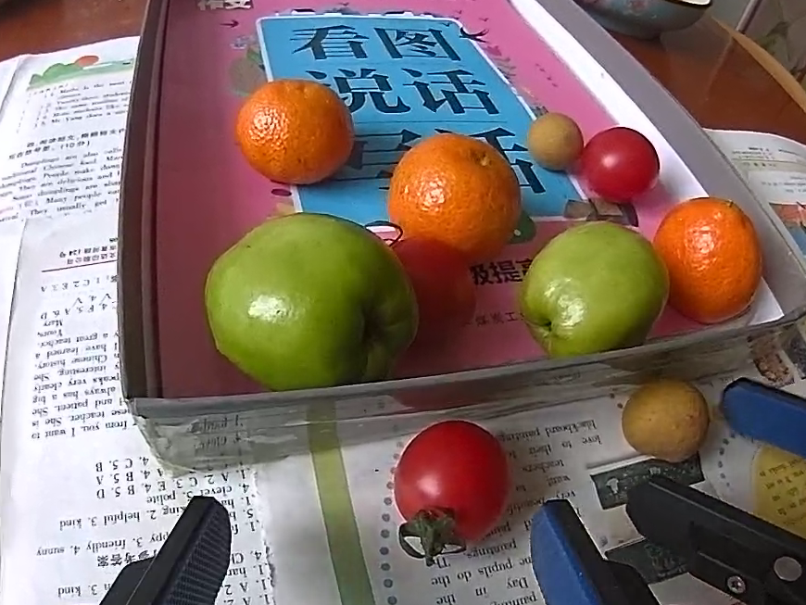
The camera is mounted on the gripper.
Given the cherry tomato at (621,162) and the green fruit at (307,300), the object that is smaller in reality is the cherry tomato.
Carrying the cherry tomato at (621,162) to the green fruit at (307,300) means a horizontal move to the left in the frame.
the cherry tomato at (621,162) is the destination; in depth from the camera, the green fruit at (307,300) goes farther
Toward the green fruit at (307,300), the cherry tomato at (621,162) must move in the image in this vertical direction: down.
